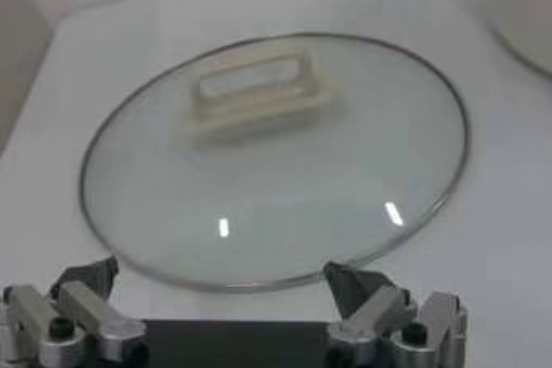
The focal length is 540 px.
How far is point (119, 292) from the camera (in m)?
0.320
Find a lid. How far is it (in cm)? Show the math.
Pixel: (274, 160)
Endpoints: (88, 222), (457, 99)
Span in pixels = √((457 - 88)² + (222 - 99)²) = 389 px
Physical span ≈ 27.0 cm
Depth = focal length · physical span / span in pixels = 540 · 27.0 / 389 = 37.5 cm
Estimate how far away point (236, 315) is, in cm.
28.8
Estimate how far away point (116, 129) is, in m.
0.453
